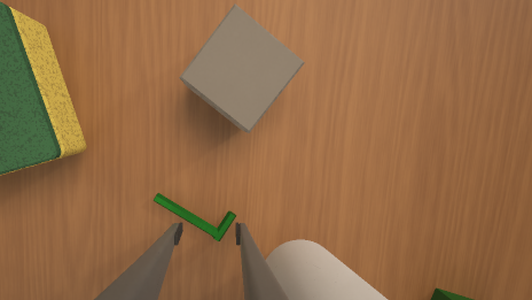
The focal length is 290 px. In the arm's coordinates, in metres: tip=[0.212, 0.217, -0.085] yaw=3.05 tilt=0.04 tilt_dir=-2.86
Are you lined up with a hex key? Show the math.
Hex key: at (195, 218)
Going straight down, the gripper lands at: (209, 219)
Error right in the image ≈ -0.008 m
Error up in the image ≈ 0.002 m
Image right, in the arm's axes = (cos(yaw), sin(yaw)) = (cos(3.05), sin(3.05)) = (-0.996, 0.091)
Image up, in the arm's axes = (-sin(yaw), cos(yaw)) = (-0.091, -0.996)
Move = error right · image right + error up · image up = -0.008 · (-0.996, 0.091) + 0.002 · (-0.091, -0.996) = (0.008, -0.003) m
New position = tip + move = (0.212, 0.217) + (0.008, -0.003) = (0.220, 0.214) m
Length of the move = √(0.008² + (-0.003)²) = 0.009 m
Lined up (within 0.02 m)? 0.009 < 0.02, so yes
